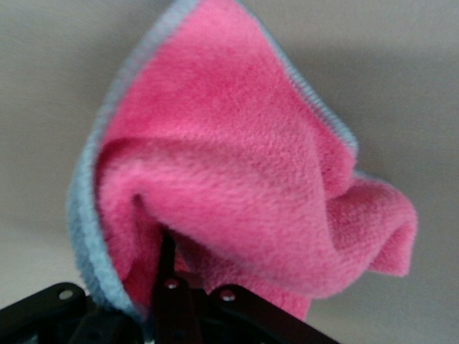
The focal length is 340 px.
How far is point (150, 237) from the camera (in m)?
0.14
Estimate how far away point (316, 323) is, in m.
0.20
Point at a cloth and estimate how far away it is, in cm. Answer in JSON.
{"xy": [250, 177], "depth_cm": 12.9}
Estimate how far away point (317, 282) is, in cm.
13.5
